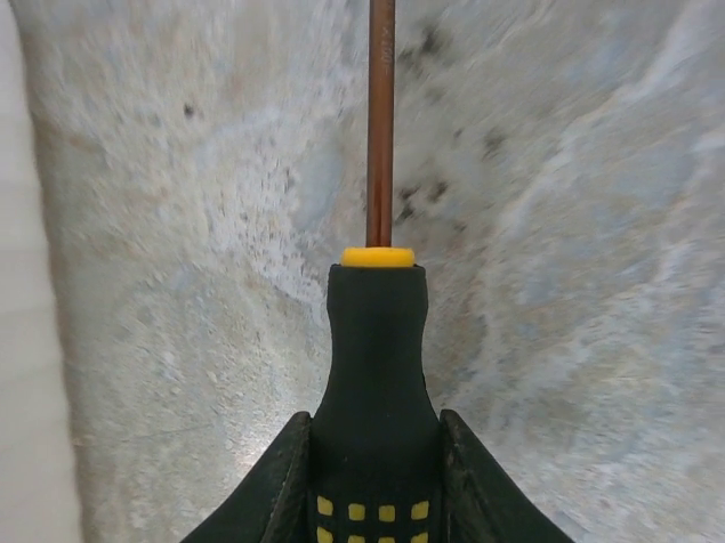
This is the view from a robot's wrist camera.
**Tell me the distance from the camera to the spot at pixel (233, 80). (Unit: cm) Digits only.**
10.7

**Depth estimate for the spot at pixel (596, 264), please. (Unit: cm) Digits only.**
9.6

**Tell me the distance from the viewpoint to the spot at pixel (507, 264). (Unit: cm) Digits only.**
10.0

**The spot at pixel (649, 335) — depth? (Unit: cm) Digits only.**
9.6

